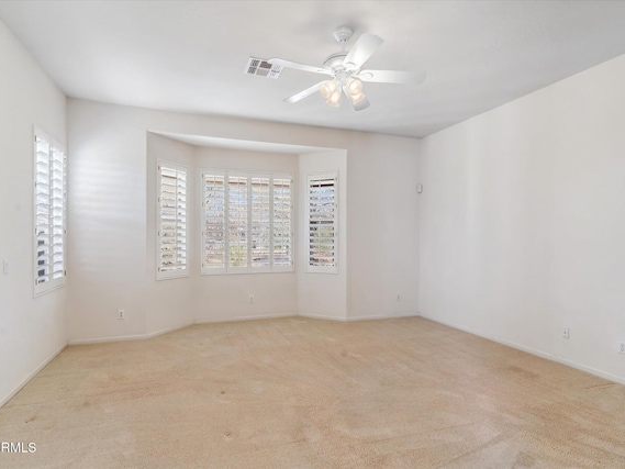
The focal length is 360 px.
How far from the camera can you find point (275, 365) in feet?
12.1

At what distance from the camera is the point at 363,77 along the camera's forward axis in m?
2.78

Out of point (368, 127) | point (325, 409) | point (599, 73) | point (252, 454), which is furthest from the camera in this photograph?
point (368, 127)

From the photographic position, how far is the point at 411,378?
3.36 metres

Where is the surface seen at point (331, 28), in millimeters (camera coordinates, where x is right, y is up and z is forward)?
(142, 1577, 2765)

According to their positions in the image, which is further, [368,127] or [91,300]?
[368,127]

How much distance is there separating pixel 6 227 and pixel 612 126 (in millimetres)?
5271

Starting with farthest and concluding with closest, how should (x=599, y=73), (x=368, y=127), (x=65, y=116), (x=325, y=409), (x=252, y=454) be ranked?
(x=368, y=127), (x=65, y=116), (x=599, y=73), (x=325, y=409), (x=252, y=454)

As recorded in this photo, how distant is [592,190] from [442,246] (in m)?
2.20

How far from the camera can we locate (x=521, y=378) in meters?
3.37

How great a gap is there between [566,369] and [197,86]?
4727 millimetres

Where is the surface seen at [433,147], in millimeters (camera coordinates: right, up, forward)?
(1883, 1354, 5665)

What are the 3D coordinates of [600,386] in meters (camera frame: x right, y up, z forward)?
(2.51, -1.32, 3.19)

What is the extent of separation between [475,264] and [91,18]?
15.8ft

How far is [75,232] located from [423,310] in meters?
5.02

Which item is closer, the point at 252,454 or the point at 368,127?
the point at 252,454

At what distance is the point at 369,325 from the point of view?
528 cm

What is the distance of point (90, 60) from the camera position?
3.31 metres

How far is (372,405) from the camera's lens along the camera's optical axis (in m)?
2.82

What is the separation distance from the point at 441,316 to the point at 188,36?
483cm

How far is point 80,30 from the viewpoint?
281cm

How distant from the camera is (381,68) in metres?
3.47

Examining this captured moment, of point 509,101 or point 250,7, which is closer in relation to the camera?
point 250,7
